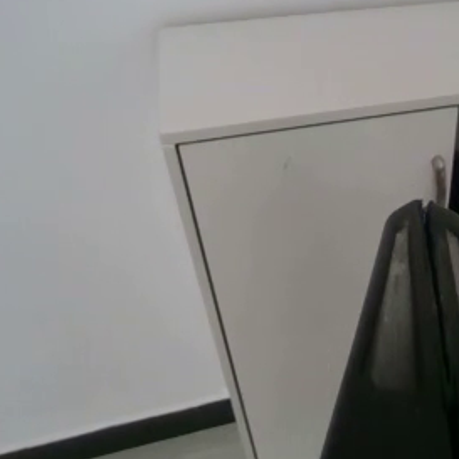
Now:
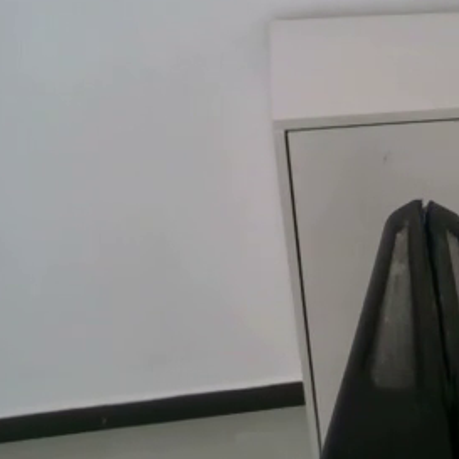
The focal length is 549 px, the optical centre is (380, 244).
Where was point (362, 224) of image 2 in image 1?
[270, 233]
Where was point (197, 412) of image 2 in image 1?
[129, 442]
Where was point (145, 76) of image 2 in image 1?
[28, 95]
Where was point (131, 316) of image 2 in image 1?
[44, 351]
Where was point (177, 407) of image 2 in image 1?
[106, 440]
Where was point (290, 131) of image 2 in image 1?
[180, 145]
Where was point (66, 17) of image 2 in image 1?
out of view
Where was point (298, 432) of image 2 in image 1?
[235, 450]
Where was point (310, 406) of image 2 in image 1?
[241, 422]
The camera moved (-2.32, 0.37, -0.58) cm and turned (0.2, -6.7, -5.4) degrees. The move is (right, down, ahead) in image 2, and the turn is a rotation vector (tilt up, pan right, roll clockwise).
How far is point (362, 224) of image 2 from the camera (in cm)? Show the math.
Match in image 1: (270, 233)
Lens distortion: small
With the camera's turn undone = (270, 233) rotated by (-0.2, 6.7, 5.4) degrees = (337, 228)
Disparity in x = 337 − 362 = -25 px
Pixels from centre = 337 − 380 = -43 px
Depth = (focal length × move right − pixels from centre × move ahead) / disparity = (549 × (-2.32) − (-43) × (-0.58)) / (-25) = (-1273.68 − 24.94) / (-25) = -1298.62 / (-25) = 51.9 cm
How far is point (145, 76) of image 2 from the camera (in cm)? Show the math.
Match in image 1: (28, 95)
Lens distortion: too large to triangulate
Estimated depth ≈ 69.1 cm
